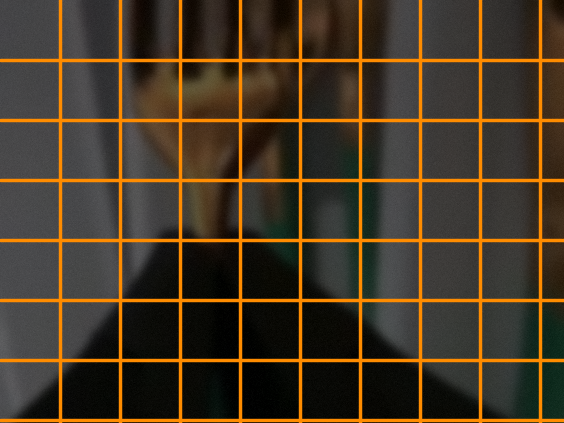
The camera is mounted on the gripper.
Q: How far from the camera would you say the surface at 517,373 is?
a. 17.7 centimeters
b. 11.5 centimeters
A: a.
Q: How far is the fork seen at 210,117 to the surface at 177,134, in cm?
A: 0.5 centimeters
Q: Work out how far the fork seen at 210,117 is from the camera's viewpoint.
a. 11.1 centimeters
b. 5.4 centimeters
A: a.
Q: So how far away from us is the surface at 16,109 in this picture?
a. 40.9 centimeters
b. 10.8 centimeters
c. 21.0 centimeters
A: c.
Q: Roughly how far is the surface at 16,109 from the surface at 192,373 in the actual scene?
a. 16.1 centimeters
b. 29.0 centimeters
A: a.
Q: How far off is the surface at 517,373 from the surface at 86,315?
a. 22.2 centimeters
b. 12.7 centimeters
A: b.
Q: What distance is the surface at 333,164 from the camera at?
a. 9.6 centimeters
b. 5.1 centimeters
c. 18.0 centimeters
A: c.
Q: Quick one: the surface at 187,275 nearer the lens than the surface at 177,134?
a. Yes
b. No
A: a.
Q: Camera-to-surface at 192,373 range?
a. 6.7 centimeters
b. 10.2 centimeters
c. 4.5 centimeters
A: a.
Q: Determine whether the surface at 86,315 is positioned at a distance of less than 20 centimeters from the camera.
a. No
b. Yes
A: a.
